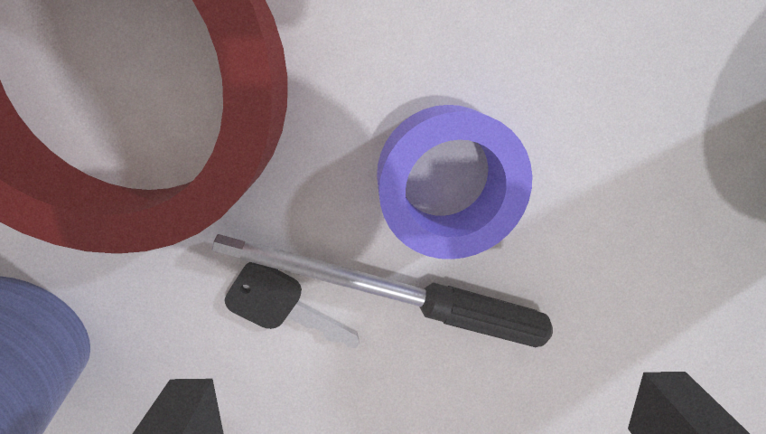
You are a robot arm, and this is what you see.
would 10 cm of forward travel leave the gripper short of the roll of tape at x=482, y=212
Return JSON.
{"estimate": false}
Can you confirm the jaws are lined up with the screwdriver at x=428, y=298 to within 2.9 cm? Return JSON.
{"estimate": true}
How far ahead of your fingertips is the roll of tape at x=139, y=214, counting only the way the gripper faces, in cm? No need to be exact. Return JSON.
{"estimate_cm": 4}
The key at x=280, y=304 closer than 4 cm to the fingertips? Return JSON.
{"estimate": false}
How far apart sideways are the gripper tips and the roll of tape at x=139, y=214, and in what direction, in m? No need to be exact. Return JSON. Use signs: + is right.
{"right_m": -0.08}
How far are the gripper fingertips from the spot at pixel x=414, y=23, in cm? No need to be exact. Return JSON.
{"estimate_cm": 11}
